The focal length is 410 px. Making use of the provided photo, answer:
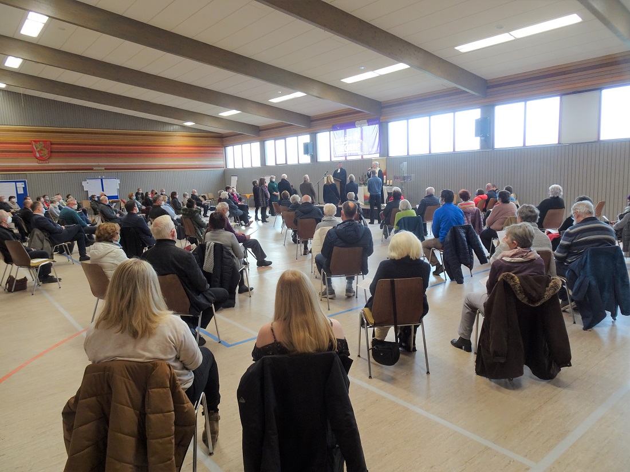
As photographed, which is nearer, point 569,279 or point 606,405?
point 606,405

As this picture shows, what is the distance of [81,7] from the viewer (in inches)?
308

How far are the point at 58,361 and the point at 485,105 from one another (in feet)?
38.1

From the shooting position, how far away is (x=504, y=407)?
2557 millimetres

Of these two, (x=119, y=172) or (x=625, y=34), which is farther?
(x=119, y=172)

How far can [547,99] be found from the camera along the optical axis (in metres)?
10.4

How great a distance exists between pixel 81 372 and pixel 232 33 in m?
7.66

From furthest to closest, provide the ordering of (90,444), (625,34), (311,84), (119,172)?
(119,172), (311,84), (625,34), (90,444)

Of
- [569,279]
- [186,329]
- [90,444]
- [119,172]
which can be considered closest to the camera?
[90,444]

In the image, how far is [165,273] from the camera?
3211 millimetres

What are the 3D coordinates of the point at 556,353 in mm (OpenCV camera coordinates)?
(1555, 758, 2658)

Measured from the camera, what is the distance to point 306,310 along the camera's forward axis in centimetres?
169

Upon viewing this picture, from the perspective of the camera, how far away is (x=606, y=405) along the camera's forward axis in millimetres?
2523

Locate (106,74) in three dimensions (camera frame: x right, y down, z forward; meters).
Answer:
(-5.72, -4.44, 11.36)

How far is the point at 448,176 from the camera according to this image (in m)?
12.8

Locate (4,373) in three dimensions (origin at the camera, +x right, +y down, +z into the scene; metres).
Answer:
(-2.48, 1.10, 3.30)

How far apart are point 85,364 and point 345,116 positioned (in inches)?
542

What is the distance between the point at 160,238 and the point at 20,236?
8.13 m

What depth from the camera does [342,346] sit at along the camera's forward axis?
68.8 inches

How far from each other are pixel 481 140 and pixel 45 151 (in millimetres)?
16705

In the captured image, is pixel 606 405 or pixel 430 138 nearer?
pixel 606 405

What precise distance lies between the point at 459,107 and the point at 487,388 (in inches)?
430

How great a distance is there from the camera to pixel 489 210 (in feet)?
28.5
